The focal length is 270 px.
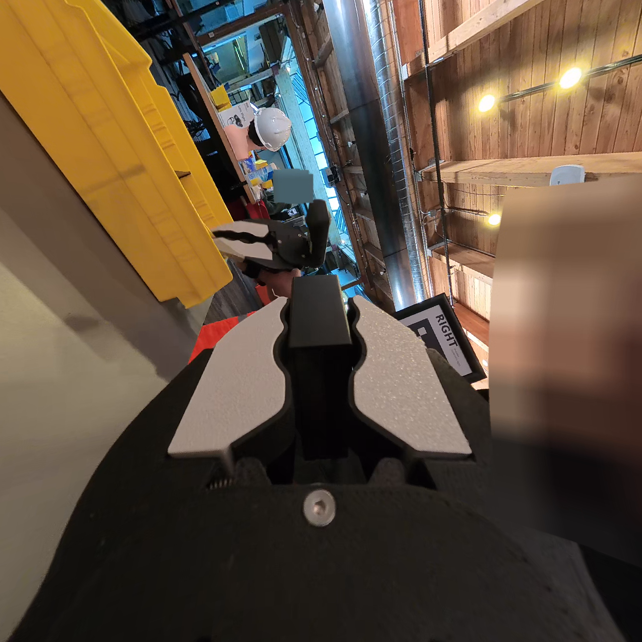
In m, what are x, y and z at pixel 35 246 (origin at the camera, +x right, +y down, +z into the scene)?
(-0.222, -0.058, 0.209)

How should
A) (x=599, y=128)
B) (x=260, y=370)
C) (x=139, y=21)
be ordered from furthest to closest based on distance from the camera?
1. (x=139, y=21)
2. (x=599, y=128)
3. (x=260, y=370)

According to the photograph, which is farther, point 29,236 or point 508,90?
point 508,90

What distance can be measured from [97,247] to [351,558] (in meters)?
0.350

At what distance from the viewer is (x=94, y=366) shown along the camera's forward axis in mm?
217

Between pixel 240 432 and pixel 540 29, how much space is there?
3.730 m

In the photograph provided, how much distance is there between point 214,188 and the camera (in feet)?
1.521

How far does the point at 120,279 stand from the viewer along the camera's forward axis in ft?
0.954

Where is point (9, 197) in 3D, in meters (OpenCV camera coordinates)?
(-0.239, -0.095, 0.206)

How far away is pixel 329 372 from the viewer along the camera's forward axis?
0.104 metres

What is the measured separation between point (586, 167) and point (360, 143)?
9.120 ft

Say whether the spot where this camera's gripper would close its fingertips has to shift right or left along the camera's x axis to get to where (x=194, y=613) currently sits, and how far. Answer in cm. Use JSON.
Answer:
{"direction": "left", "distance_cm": 1.8}

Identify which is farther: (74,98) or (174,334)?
(174,334)

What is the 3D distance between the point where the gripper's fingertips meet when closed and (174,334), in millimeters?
278

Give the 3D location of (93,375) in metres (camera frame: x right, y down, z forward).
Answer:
(-0.180, 0.043, 0.213)

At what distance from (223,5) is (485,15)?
2624mm

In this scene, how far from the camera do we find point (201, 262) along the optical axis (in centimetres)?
31.8

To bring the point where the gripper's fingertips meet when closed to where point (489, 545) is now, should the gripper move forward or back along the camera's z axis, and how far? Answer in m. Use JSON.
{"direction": "back", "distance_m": 0.098}

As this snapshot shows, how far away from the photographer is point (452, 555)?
0.043m

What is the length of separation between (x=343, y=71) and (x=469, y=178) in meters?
2.225

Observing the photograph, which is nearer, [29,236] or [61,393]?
[61,393]

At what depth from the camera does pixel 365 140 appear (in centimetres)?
391.0

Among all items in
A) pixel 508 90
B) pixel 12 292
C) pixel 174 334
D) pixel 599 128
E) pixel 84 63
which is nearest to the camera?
pixel 12 292

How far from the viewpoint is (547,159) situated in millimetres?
2502

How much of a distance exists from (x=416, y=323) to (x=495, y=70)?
354.2cm

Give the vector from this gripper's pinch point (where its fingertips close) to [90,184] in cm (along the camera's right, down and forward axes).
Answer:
(-23.3, -12.8, 12.9)

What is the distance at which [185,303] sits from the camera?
34.1 cm
